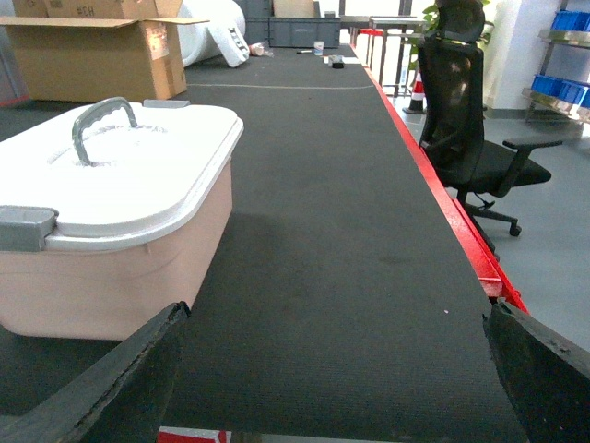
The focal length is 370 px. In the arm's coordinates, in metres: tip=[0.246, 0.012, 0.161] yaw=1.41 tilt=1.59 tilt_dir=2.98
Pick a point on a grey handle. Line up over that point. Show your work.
Grey handle: at (107, 106)
Where the gripper would land: below the image
Offset right in the image ≈ -0.216 m
Offset up in the image ≈ 0.313 m
Image right, in the arm's axes = (cos(yaw), sin(yaw)) = (cos(1.41), sin(1.41)) = (0.160, 0.987)
Image up, in the arm's axes = (-sin(yaw), cos(yaw)) = (-0.987, 0.160)
Move = offset right · image right + offset up · image up = -0.216 · (0.160, 0.987) + 0.313 · (-0.987, 0.160) = (-0.343, -0.163) m
Target = tip + move = (0.246, 0.012) + (-0.343, -0.163) = (-0.097, -0.151) m
Distance to move = √((-0.343)² + (-0.163)²) = 0.380 m
Already lined up (within 0.02 m)? 0.380 ≥ 0.02, so no
